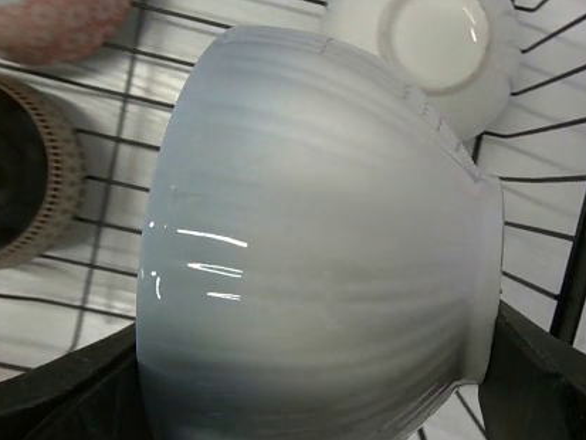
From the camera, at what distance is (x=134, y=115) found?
1.180ft

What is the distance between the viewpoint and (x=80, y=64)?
1.171ft

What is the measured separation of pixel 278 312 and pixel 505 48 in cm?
23.8

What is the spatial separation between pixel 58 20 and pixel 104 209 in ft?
0.37

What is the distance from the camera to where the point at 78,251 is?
0.37 metres

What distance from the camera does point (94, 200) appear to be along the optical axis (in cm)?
36.6

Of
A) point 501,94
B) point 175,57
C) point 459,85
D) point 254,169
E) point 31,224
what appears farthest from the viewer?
point 175,57

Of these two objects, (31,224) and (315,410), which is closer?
(315,410)

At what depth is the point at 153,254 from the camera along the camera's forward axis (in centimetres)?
9.6

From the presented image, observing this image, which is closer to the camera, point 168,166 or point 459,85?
point 168,166

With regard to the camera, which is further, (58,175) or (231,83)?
(58,175)

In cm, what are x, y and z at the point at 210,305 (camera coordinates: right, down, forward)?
(-1.4, 1.4, 9.6)

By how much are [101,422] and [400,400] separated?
2.13 inches

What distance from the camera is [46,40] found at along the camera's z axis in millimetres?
318

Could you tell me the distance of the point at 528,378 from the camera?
0.304 ft

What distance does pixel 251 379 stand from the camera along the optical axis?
97mm

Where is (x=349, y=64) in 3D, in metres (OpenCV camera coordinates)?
(0.012, -0.031, 0.113)

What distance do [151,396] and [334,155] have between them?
2.18 inches

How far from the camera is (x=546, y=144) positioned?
0.36 m

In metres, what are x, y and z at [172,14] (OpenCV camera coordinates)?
(-0.072, -0.124, 0.352)

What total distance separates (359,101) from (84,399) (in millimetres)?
69

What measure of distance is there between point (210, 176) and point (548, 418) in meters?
0.07

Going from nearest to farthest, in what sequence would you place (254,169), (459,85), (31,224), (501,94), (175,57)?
(254,169) < (459,85) < (501,94) < (31,224) < (175,57)
